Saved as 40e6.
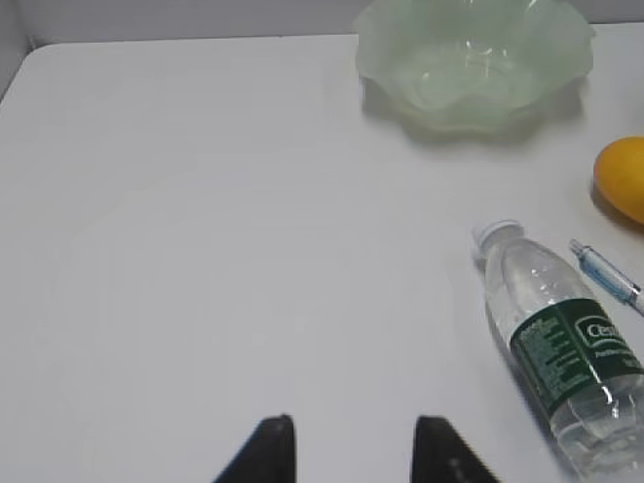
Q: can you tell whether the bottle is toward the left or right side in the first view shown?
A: right
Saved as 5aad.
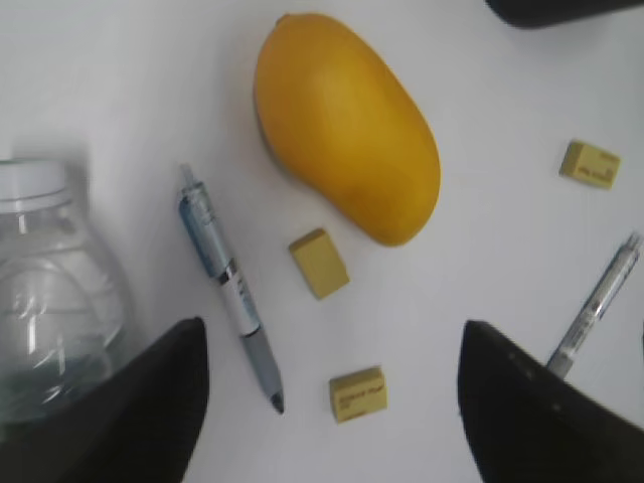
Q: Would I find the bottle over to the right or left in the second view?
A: left
